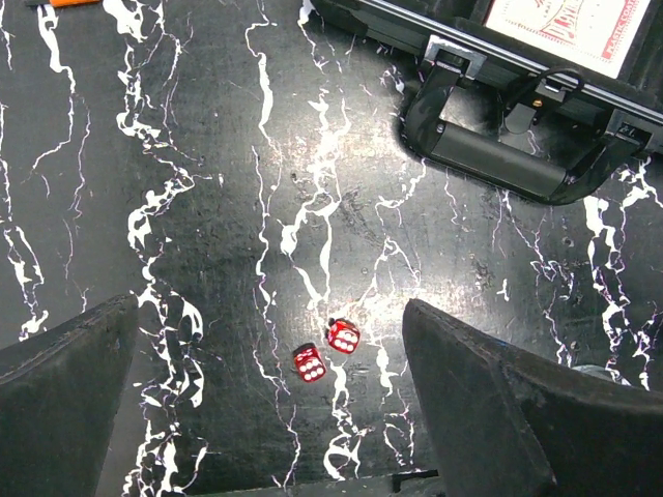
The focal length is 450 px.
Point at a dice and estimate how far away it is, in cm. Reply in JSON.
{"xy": [307, 354], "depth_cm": 31.8}
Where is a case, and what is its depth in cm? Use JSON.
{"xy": [639, 114], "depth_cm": 26.2}
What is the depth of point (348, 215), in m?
0.32
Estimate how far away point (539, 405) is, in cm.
7.3
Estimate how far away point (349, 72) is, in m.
0.31
